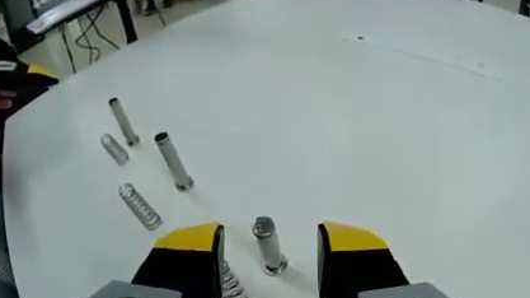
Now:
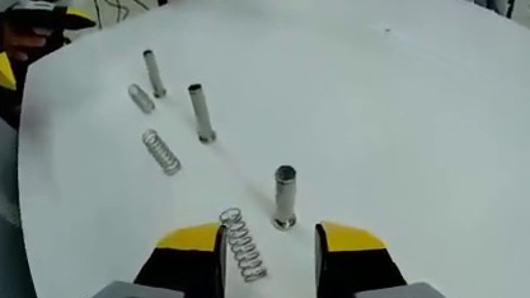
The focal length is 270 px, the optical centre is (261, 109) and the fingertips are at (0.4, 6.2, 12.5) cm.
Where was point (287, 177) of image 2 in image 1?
[266, 230]
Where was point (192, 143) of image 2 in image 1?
[170, 192]
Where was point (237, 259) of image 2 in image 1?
out of view
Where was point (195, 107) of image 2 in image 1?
[165, 157]
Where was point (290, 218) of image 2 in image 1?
[280, 263]
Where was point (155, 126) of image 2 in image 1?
[131, 179]
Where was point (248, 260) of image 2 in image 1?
out of view
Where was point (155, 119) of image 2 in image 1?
[130, 169]
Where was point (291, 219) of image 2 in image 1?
[282, 263]
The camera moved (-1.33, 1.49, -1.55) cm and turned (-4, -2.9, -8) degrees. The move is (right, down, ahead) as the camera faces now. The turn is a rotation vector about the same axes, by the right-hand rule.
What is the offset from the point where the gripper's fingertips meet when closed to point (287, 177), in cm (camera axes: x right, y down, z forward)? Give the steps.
Same point in image 1: (266, 230)
Lens distortion: too large to triangulate
Depth ≈ 14.3 cm
Right of the camera = (x - centre x) * depth / focal length = (287 - 261) * 14.3 / 270 = 1.4 cm
Down from the camera = (y - centre y) * depth / focal length = (177 - 109) * 14.3 / 270 = 3.6 cm
From the fingertips = (right, down, depth) - fingertips = (1.4, 3.6, 14.3) - (0.4, 6.2, 12.5) = (1.0, -2.6, 1.8) cm
Between the fingers? no
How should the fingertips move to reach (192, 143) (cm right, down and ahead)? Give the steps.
Same point in image 1: (170, 192)
Lens distortion: too large to triangulate
Depth ≈ 24.4 cm
Right of the camera ≈ -6.4 cm
Down from the camera ≈ 3.1 cm
From the fingertips = (right, down, depth) - fingertips = (-6.4, 3.1, 24.4) - (0.4, 6.2, 12.5) = (-6.8, -3.1, 11.9) cm
Between the fingers? no
